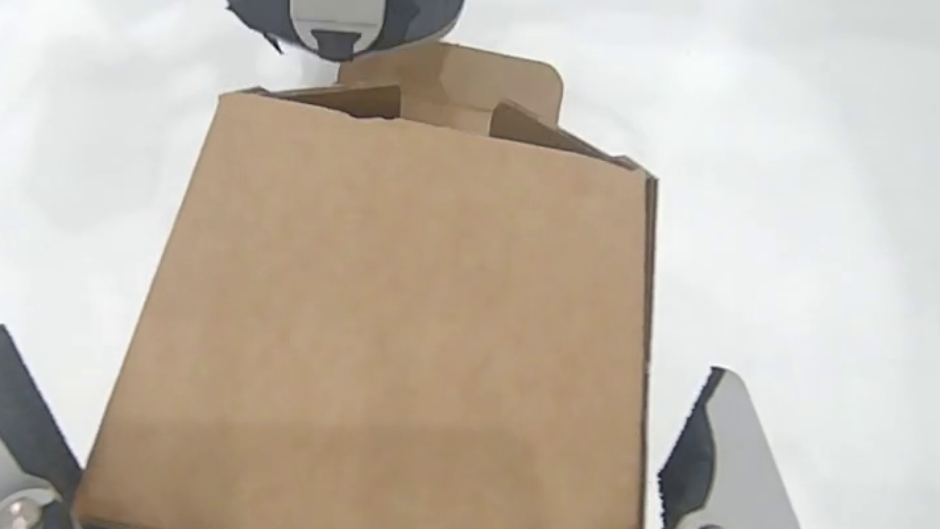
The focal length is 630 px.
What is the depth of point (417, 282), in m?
0.10
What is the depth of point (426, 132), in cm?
11.2
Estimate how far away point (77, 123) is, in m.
0.21
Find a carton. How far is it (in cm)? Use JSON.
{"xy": [386, 366], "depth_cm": 9.5}
